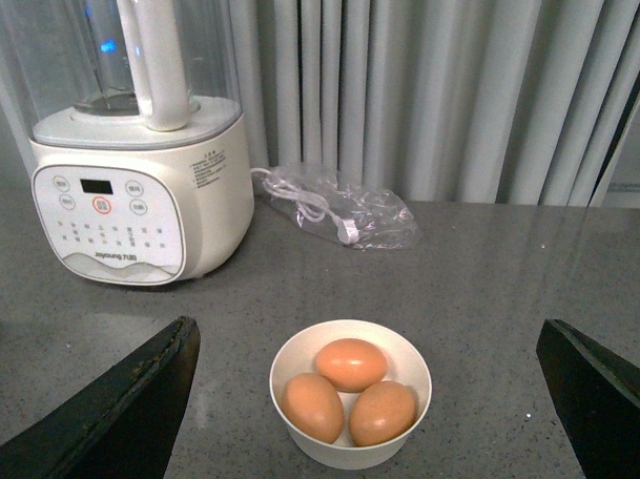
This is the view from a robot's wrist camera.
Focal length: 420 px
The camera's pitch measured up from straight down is 59°.
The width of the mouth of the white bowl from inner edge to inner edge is 4.3 in.
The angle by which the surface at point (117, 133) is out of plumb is 82°.
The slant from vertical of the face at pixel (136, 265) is 1°.
